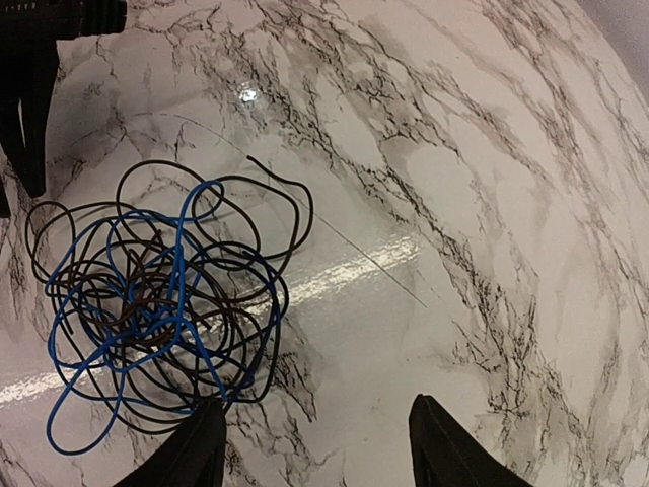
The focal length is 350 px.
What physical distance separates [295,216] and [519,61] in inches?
9.59

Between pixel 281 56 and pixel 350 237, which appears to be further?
pixel 281 56

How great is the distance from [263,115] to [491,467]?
0.664ft

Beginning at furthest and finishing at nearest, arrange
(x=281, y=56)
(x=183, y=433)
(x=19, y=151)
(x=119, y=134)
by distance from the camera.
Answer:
(x=281, y=56) > (x=119, y=134) > (x=19, y=151) > (x=183, y=433)

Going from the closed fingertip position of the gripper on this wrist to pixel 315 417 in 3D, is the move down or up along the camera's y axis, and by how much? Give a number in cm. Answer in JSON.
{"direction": "down", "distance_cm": 4.0}

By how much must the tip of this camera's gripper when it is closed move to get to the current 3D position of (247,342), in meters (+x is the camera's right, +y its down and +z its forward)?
(-0.036, 0.000, 0.078)

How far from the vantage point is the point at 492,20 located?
0.25 m

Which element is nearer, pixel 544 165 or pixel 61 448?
pixel 61 448

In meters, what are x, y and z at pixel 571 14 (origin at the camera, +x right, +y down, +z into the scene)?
(0.312, -0.276, 0.284)

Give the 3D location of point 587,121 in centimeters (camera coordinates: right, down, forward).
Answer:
(24.7, -10.9, 23.9)

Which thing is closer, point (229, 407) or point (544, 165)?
point (229, 407)

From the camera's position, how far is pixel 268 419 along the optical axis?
0.16 metres

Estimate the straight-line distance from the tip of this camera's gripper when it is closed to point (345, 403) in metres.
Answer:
0.08

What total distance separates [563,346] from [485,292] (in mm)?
78

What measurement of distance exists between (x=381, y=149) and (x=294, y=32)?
109 millimetres

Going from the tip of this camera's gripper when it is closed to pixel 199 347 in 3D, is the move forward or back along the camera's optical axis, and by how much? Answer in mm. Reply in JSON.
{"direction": "forward", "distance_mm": 65}

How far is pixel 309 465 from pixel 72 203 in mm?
203

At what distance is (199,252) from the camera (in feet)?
0.58

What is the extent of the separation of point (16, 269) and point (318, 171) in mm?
200

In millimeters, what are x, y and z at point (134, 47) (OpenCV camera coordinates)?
(-133, -142, 205)

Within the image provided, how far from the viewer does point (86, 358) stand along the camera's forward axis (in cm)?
15.9

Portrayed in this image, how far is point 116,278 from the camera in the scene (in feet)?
0.55

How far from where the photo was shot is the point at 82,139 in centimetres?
18.6

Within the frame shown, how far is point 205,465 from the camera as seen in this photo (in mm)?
77

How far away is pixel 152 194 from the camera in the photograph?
0.601 feet

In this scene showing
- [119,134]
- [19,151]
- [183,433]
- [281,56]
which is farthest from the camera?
[281,56]

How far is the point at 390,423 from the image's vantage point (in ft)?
0.56
